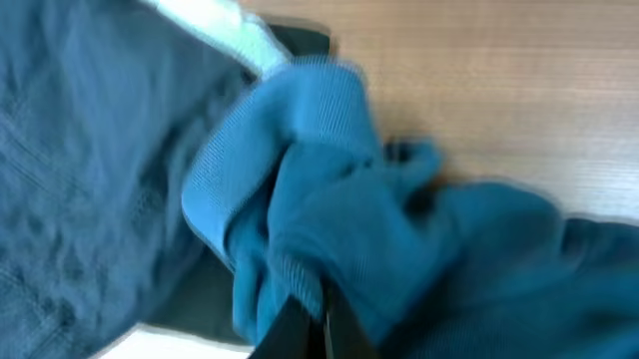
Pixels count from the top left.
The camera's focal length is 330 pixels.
The image puts the surface at column 177, row 71 at a depth of 17.3 cm.
The image puts the surface at column 324, row 36 at a depth of 26.1 cm.
The image puts the surface at column 95, row 143 at a depth of 18.6 cm.
The image puts the surface at column 194, row 79 at a depth of 17.2 cm.
